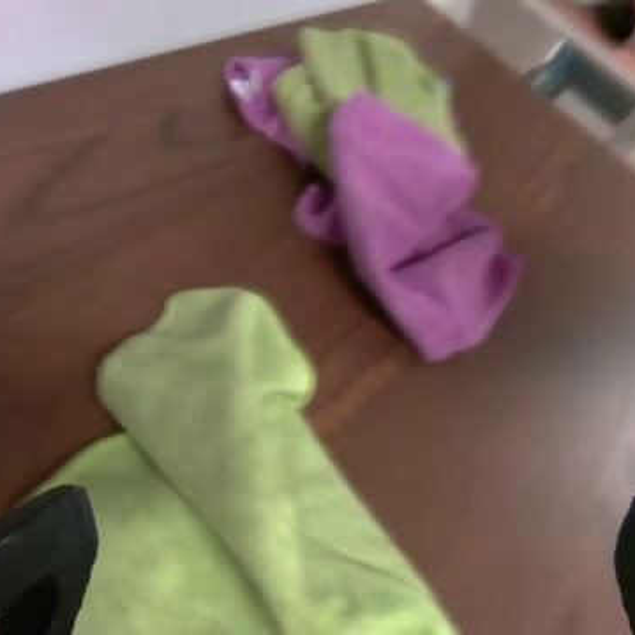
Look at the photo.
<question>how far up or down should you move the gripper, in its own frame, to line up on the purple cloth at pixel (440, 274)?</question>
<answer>Down 3 inches.</answer>
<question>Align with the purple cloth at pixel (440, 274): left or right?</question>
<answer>Right.</answer>
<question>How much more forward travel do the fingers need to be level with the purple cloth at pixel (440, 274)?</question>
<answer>13 inches.</answer>
